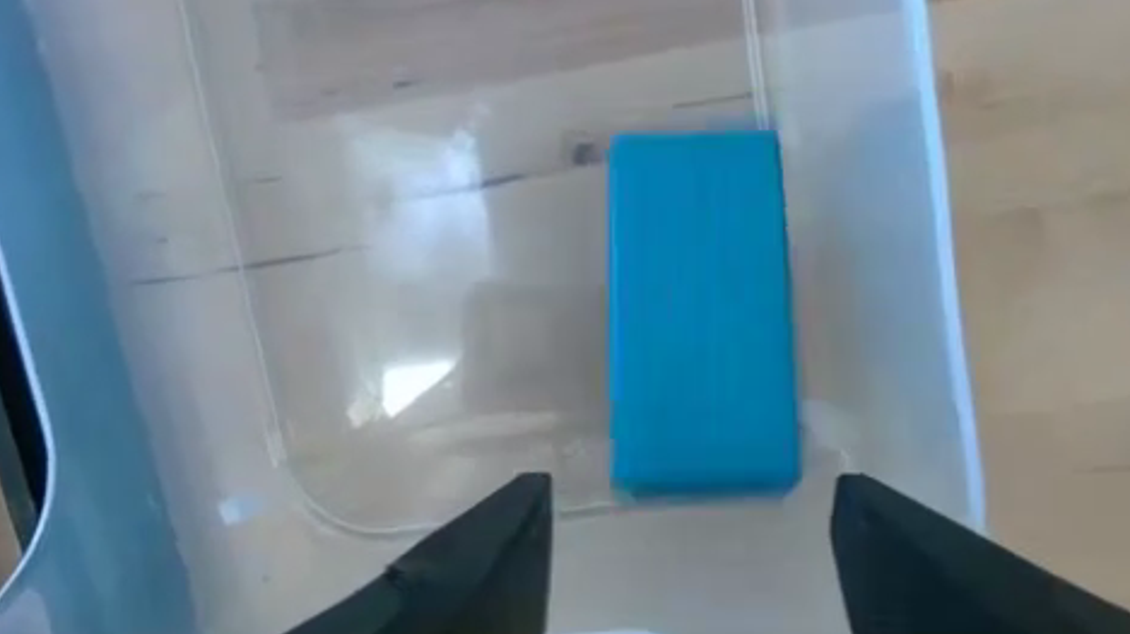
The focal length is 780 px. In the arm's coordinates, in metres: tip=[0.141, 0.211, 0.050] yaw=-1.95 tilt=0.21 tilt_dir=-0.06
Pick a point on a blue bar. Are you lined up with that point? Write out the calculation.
Blue bar: at (699, 312)
Where the gripper would land: (703, 468)
Offset right in the image ≈ -0.001 m
Offset up in the image ≈ 0.027 m
Image right, in the arm's axes = (cos(yaw), sin(yaw)) = (cos(-1.95), sin(-1.95)) = (-0.370, -0.929)
Image up, in the arm's axes = (-sin(yaw), cos(yaw)) = (0.929, -0.370)
Move = offset right × image right + offset up × image up = -0.001 × (-0.370, -0.929) + 0.027 × (0.929, -0.370) = (0.025, -0.009) m
Target = tip + move = (0.141, 0.211) + (0.025, -0.009) = (0.166, 0.202) m
Distance to move = √(0.025² + (-0.009)²) = 0.027 m
Lined up (within 0.02 m)? 0.027 ≥ 0.02, so no
